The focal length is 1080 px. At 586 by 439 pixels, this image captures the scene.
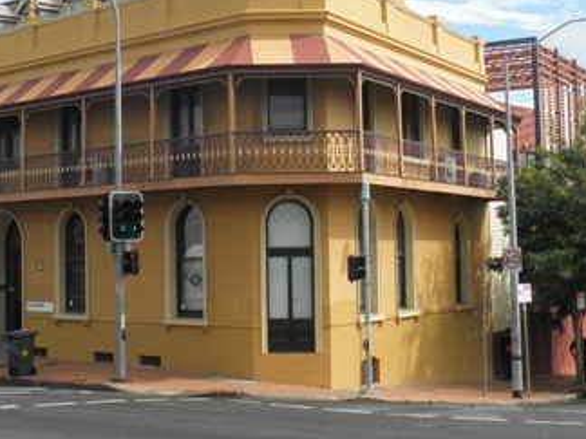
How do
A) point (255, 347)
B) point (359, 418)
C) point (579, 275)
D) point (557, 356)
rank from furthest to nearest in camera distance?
point (557, 356), point (579, 275), point (255, 347), point (359, 418)

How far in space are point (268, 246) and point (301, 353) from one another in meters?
2.47

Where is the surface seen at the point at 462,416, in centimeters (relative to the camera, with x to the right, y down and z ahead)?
(276, 324, 1837)

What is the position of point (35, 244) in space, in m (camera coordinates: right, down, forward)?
(-6.96, 0.70, 28.87)

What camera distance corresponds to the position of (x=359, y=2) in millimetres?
27106

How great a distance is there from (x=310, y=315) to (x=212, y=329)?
227 cm

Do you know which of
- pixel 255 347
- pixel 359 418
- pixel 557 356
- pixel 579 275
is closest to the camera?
pixel 359 418

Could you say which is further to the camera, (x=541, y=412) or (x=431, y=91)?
(x=431, y=91)

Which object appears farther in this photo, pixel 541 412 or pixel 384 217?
pixel 384 217

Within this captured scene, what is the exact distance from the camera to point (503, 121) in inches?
1334

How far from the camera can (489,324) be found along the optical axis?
32.4m

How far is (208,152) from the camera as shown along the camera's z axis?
24.3 meters

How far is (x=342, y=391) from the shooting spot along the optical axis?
2377 cm

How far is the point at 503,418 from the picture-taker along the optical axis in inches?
716

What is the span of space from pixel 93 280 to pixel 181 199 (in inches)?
145

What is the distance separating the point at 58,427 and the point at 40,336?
45.5ft

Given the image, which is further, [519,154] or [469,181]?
[519,154]

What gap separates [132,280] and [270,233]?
412cm

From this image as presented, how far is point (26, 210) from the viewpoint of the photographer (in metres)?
29.1

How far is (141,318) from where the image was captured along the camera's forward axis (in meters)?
26.3

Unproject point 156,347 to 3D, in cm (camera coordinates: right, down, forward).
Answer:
(-327, 307, 2589)

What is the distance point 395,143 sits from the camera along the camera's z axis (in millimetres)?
26444

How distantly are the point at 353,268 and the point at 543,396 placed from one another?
271 inches
